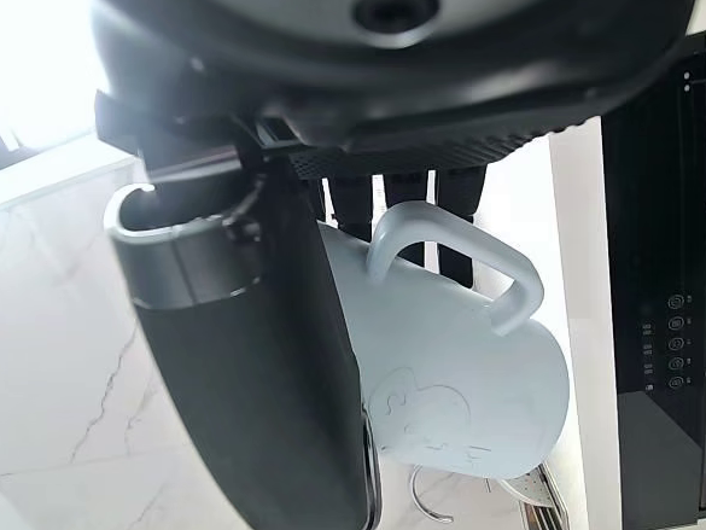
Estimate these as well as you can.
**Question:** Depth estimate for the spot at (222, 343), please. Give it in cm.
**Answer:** 6.2

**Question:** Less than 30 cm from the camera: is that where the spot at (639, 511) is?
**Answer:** No

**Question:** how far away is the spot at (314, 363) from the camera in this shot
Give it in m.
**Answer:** 0.070

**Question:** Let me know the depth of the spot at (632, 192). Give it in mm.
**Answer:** 307

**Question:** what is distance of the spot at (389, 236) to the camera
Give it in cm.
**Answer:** 11.0

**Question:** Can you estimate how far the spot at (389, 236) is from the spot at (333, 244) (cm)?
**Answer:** 1.8

